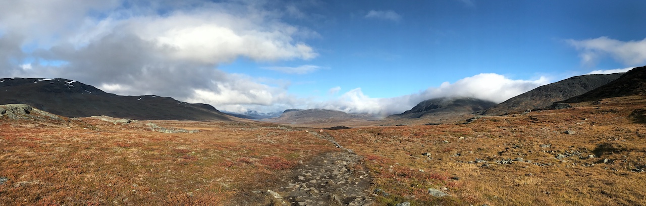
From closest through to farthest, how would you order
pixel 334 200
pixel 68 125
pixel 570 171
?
pixel 334 200
pixel 570 171
pixel 68 125

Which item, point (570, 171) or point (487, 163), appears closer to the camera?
point (570, 171)

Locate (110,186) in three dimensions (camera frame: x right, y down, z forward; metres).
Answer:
(-12.16, 4.77, 13.84)

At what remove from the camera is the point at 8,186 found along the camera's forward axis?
469 inches

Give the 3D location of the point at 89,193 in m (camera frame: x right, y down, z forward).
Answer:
(-12.08, 4.69, 12.53)

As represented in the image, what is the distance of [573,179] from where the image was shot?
1989cm

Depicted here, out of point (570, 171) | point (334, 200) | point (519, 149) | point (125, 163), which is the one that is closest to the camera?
point (334, 200)

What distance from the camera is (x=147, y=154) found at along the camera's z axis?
23.0 meters

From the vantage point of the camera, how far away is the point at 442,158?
3266cm

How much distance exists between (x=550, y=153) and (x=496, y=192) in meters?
23.5

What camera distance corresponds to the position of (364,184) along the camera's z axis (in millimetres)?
19453

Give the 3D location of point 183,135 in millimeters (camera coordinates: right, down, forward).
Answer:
(-33364, 7811, 58094)

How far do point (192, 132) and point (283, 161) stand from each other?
2517 inches

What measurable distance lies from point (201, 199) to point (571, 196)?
22.9 meters

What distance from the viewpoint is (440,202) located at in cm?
1438

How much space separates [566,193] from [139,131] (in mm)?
67983

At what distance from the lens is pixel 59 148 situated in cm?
2064

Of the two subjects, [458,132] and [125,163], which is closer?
[125,163]

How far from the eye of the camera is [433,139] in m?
47.9

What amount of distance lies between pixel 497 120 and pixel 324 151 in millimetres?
57850

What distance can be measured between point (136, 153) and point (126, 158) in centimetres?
255

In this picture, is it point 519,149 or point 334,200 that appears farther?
point 519,149

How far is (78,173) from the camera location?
1509cm
